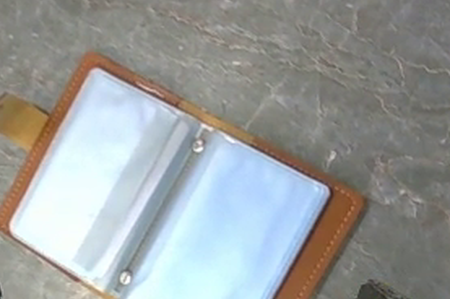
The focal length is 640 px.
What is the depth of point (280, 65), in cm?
30.2
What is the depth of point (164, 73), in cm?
31.7
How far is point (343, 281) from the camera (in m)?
0.287
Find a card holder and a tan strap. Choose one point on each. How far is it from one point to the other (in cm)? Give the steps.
Card holder: at (205, 233), depth ≈ 29.5 cm
Tan strap: at (13, 119), depth ≈ 33.1 cm
Gap across the image ≈ 11.5 cm
Depth gap = 33.1 - 29.5 = 3.6 cm
Total distance = √(gap across the image² + depth gap²) = √(11.5² + 3.6²) = 12.1 cm
